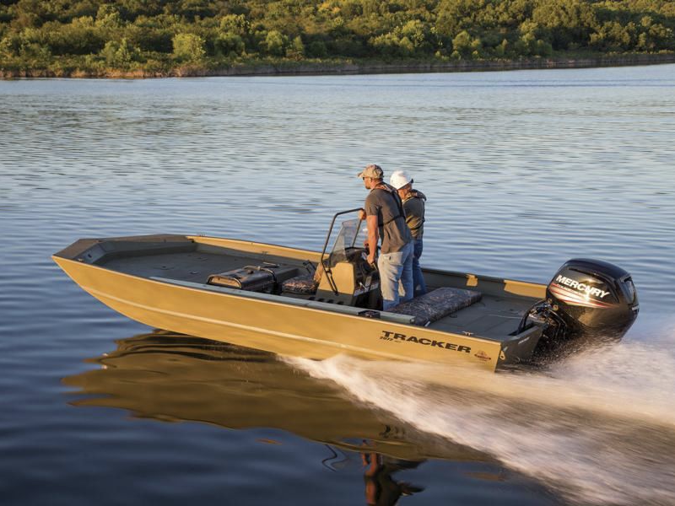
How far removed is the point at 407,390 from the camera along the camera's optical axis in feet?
29.4

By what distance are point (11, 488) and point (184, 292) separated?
3.67 m

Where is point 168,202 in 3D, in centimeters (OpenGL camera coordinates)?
(-395, 117, -2021)

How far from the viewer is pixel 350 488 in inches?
276

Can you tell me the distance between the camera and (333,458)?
7559 millimetres

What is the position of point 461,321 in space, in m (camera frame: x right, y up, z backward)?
(1.44, -0.79, -10.04)

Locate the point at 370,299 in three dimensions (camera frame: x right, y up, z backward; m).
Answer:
(0.41, -0.57, -10.63)

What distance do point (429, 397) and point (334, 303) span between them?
201 cm

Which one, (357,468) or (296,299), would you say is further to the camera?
(296,299)

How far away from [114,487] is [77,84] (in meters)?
74.6

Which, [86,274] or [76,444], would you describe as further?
[86,274]

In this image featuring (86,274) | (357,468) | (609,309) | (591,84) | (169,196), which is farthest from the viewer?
(591,84)

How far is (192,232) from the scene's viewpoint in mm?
17067

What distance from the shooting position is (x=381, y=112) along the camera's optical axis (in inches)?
1857

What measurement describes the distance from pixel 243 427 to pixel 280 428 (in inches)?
14.0

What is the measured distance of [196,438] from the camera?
793 cm

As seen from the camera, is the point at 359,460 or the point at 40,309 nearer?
the point at 359,460

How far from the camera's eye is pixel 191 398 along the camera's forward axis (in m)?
8.99

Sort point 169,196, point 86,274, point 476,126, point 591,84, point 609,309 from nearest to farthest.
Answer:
point 609,309, point 86,274, point 169,196, point 476,126, point 591,84

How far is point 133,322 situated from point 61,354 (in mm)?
1581

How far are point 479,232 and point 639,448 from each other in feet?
31.7

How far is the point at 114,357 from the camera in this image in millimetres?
10241

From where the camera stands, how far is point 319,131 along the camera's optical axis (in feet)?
122
